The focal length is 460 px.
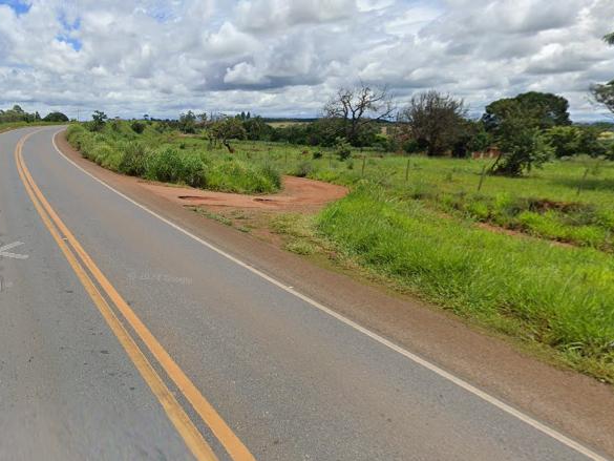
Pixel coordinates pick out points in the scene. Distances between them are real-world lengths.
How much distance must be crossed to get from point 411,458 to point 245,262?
5047 mm

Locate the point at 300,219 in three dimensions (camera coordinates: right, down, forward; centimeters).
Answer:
(-19, -27, 1191)

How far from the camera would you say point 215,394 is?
3.73 metres

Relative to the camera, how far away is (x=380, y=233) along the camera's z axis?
8.99 m

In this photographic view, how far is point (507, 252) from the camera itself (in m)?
9.11

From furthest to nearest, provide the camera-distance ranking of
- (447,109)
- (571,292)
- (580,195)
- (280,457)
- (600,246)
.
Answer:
1. (447,109)
2. (580,195)
3. (600,246)
4. (571,292)
5. (280,457)

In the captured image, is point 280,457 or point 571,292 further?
point 571,292

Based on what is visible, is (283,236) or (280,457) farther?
(283,236)

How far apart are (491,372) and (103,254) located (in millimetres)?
5895

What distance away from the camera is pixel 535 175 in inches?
1090

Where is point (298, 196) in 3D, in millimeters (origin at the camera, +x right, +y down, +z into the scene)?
(-398, -1391, 19143)

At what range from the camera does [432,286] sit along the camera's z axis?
23.2ft

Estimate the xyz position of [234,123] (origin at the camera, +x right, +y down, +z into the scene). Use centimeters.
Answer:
(-879, -1286, 5484)

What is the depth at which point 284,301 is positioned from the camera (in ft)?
20.0

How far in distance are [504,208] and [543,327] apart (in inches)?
453

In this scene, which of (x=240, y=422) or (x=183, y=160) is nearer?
(x=240, y=422)

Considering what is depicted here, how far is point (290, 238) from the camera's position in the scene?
1015cm

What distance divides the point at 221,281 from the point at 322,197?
41.4 feet

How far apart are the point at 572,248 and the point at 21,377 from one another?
12432mm

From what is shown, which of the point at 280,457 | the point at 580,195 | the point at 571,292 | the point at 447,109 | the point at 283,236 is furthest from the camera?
the point at 447,109

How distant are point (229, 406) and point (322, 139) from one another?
7811 centimetres

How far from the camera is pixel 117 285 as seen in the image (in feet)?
19.7

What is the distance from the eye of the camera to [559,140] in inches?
2239
